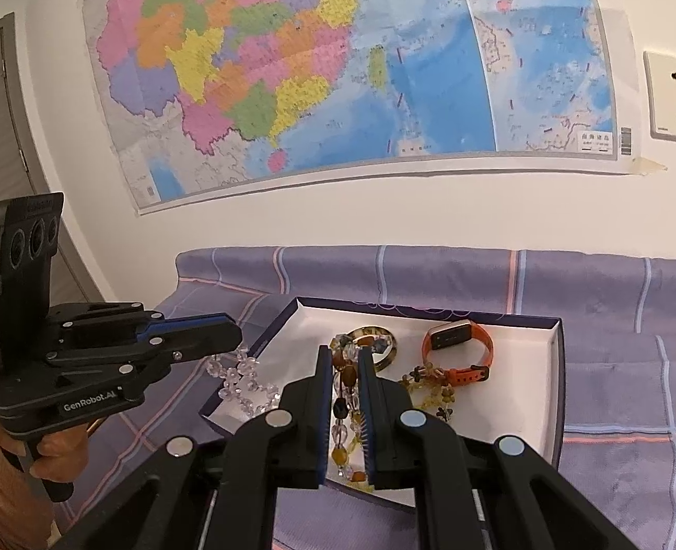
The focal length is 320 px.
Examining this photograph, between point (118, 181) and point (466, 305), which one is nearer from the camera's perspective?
point (466, 305)

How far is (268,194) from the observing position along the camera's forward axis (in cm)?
46.2

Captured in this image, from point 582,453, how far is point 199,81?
2.055 feet

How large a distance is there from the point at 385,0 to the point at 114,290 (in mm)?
1527

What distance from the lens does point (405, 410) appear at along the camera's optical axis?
85mm

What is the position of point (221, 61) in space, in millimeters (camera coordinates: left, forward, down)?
(163, 354, -297)

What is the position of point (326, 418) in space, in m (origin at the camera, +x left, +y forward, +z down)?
(0.003, 0.082, 0.039)

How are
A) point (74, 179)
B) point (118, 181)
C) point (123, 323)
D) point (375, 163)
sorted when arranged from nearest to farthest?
point (123, 323), point (375, 163), point (118, 181), point (74, 179)

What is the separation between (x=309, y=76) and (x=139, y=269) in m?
0.884

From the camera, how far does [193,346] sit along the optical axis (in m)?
0.157

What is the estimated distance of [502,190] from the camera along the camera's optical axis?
302mm

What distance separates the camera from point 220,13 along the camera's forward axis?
307 mm

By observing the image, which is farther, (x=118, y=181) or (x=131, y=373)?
(x=118, y=181)

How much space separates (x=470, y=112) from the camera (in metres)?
0.270

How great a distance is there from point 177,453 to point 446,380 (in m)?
0.231

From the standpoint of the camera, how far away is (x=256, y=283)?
0.536m

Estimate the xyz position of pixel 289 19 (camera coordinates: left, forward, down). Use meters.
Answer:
(0.058, 0.283, -0.298)

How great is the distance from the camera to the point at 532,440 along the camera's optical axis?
7.44 inches

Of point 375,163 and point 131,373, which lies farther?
point 375,163

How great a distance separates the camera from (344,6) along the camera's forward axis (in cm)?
25.2

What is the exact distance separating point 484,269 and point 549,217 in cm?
9.7

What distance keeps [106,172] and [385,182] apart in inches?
31.51

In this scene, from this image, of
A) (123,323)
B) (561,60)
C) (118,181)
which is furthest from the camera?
(118,181)
